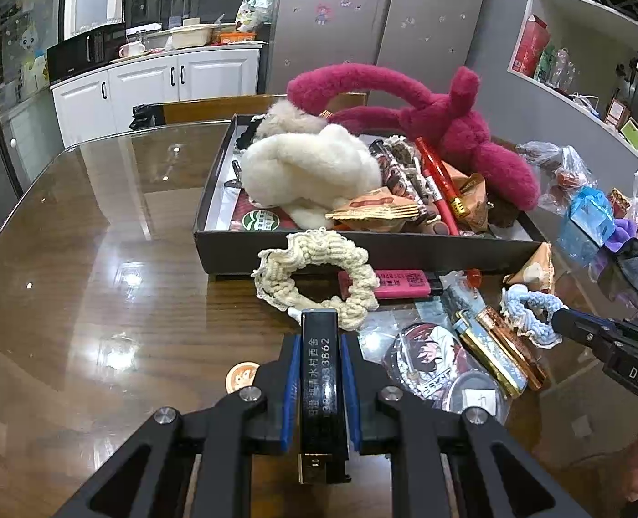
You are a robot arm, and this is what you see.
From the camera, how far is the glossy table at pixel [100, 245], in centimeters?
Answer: 18.9
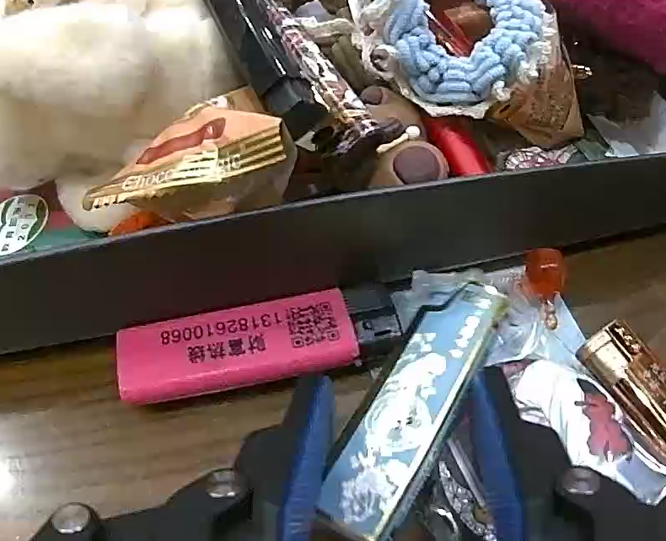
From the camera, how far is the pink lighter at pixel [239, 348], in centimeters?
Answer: 13.4
